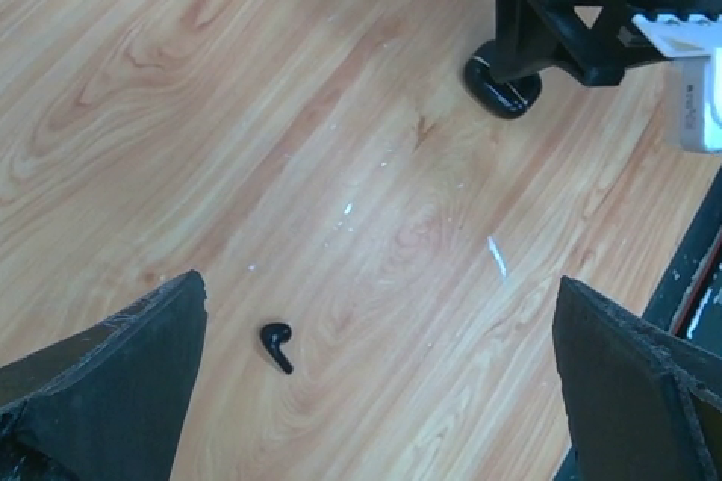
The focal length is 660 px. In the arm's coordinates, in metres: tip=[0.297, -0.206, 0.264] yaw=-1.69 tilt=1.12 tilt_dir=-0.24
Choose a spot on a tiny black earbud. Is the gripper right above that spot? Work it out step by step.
Tiny black earbud: at (276, 333)
Going straight down, the gripper lands at: (277, 328)
Error right in the picture ≈ -0.001 m
Error up in the picture ≈ -0.003 m
Picture right, in the arm's axes = (cos(yaw), sin(yaw)) = (cos(-1.69), sin(-1.69)) = (-0.119, -0.993)
Picture up, in the arm's axes = (-sin(yaw), cos(yaw)) = (0.993, -0.119)
Move = error right * picture right + error up * picture up = -0.001 * (-0.119, -0.993) + (-0.003) * (0.993, -0.119) = (-0.003, 0.001) m
Goal = tip + move = (0.297, -0.206) + (-0.003, 0.001) = (0.294, -0.205) m
Length of the move = sqrt((-0.003)^2 + 0.001^2) = 0.003 m
Lined up (within 0.02 m)? 0.003 < 0.02, so yes
